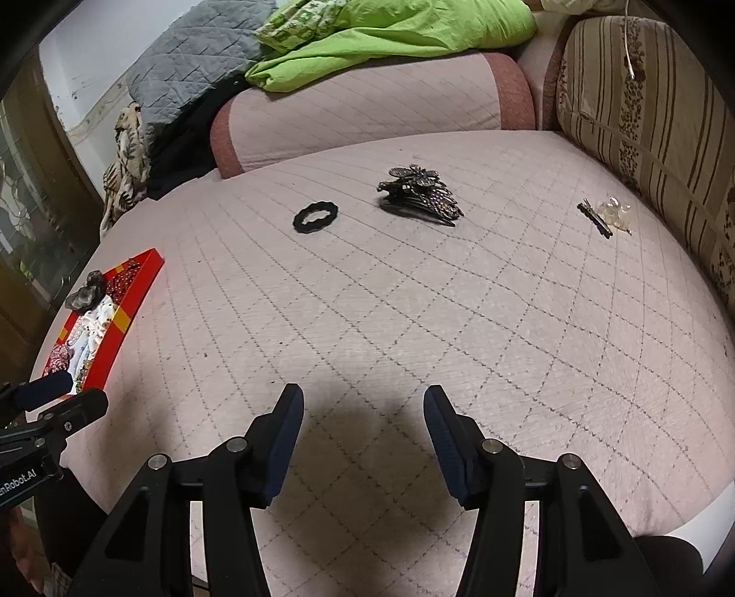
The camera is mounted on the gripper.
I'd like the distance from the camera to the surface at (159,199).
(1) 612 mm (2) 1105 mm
1
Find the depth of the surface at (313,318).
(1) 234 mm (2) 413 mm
1
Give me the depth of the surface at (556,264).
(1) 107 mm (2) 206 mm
2
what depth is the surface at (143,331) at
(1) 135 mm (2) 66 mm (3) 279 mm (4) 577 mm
3
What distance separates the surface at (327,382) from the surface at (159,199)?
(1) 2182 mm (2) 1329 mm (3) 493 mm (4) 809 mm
4
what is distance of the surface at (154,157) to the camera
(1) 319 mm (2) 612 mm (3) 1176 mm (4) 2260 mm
2
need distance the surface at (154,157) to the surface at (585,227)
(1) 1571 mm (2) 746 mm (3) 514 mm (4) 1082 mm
4
